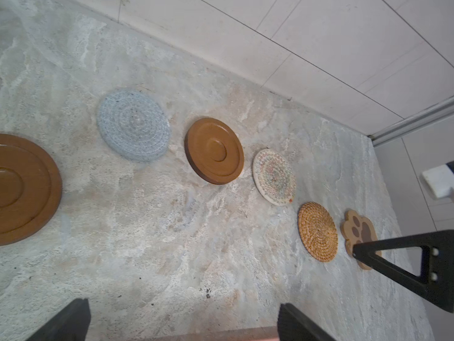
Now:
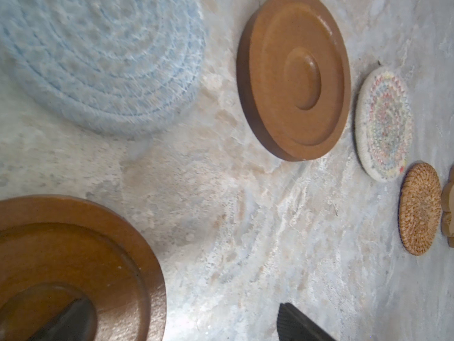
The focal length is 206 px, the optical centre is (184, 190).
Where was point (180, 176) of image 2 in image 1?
[156, 179]
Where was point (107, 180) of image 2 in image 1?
[127, 175]
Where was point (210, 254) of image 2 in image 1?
[168, 215]
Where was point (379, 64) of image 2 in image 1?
[267, 148]
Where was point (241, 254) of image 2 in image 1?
[185, 220]
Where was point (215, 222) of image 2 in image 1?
[172, 202]
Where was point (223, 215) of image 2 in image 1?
[176, 199]
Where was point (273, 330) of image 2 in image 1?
[205, 269]
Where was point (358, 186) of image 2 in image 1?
[261, 205]
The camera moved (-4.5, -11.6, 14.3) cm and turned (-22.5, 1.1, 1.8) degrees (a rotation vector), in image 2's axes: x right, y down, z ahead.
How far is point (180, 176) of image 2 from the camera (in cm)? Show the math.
Same point in image 1: (156, 179)
Lens distortion: small
Without the rotation = (156, 179) rotated by (22.5, -1.1, -1.8) degrees = (147, 92)
Shift in y = 92 - 176 = -84 px
Pixels from centre = 92 - 190 = -98 px
Depth = (focal length × move down - pixels from centre × move ahead) / shift = (206 × (-11.6) - (-98) × 14.3) / (-84) = (-2389.6 - (-1401.4)) / (-84) = -988.2 / (-84) = 11.8 cm
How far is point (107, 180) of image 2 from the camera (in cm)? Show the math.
Same point in image 1: (127, 175)
Lens distortion: small
Without the rotation = (127, 175) rotated by (22.5, -1.1, -1.8) degrees = (114, 88)
Shift in y = 88 - 180 = -92 px
Pixels from centre = 88 - 190 = -102 px
Depth = (focal length × move down - pixels from centre × move ahead) / shift = (206 × (-11.6) - (-102) × 14.3) / (-92) = (-2389.6 - (-1458.6)) / (-92) = -931 / (-92) = 10.1 cm
